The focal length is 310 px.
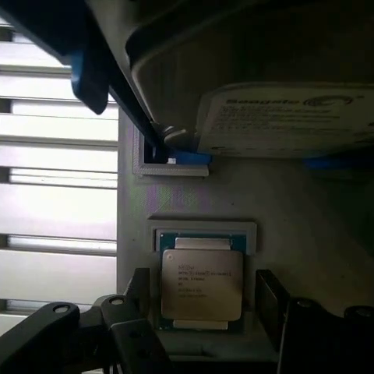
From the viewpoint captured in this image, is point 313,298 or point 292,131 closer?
point 292,131

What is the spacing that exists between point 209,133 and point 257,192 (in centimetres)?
9.0

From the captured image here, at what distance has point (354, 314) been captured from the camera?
9.7cm

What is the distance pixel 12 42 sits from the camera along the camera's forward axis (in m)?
0.171

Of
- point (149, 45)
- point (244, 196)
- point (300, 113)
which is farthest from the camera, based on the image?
point (244, 196)

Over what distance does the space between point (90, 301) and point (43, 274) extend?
3.2 centimetres

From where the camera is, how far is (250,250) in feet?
0.528

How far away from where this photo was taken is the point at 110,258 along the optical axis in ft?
0.580

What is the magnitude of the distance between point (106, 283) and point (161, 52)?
0.164 metres

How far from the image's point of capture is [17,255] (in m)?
0.177

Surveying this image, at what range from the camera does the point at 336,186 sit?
169 millimetres

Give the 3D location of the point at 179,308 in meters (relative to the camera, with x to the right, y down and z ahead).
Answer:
(-0.004, 0.064, 0.159)

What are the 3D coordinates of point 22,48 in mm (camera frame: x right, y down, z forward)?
(-94, -79, 171)

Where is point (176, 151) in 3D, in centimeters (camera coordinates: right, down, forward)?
(-0.5, -1.7, 14.8)

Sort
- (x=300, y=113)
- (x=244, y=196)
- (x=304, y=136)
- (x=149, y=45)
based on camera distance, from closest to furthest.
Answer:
(x=149, y=45)
(x=300, y=113)
(x=304, y=136)
(x=244, y=196)

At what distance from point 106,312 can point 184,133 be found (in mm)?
61

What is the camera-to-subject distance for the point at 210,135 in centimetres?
9.2

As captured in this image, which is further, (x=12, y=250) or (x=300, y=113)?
(x=12, y=250)

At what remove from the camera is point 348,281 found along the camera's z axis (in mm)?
172

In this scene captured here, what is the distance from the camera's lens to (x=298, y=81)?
0.148 ft

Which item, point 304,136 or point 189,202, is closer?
point 304,136

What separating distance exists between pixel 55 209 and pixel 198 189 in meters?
0.085

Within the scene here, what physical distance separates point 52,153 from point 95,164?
2.6 centimetres
